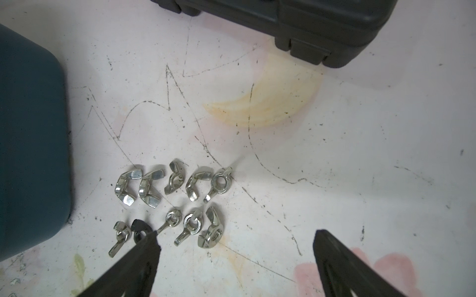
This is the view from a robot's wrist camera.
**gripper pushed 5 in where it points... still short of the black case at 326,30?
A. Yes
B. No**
B

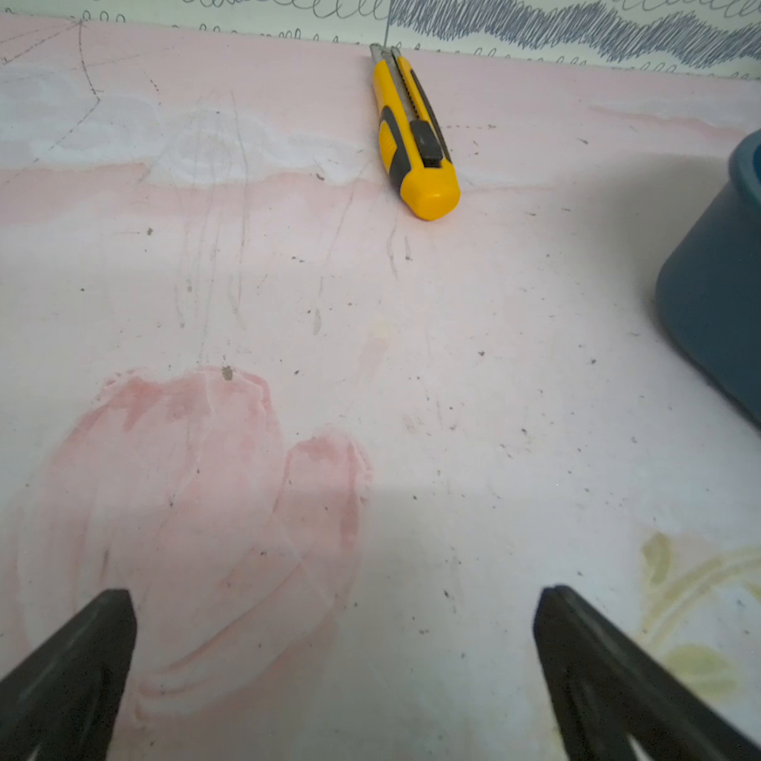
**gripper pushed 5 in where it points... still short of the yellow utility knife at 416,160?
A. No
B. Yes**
B

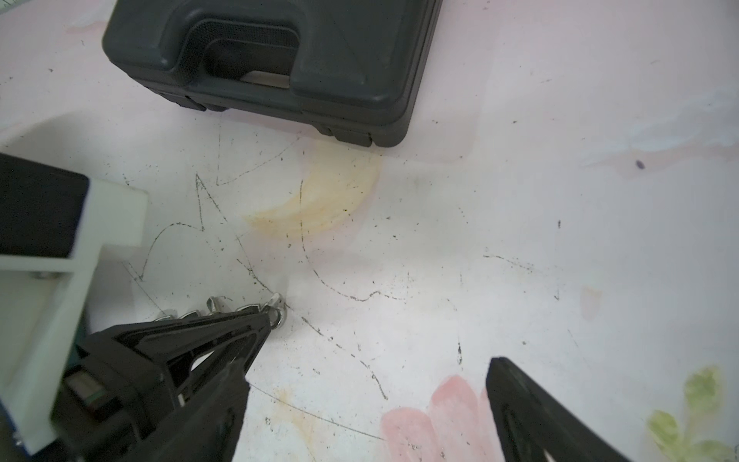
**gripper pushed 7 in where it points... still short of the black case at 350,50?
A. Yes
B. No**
B

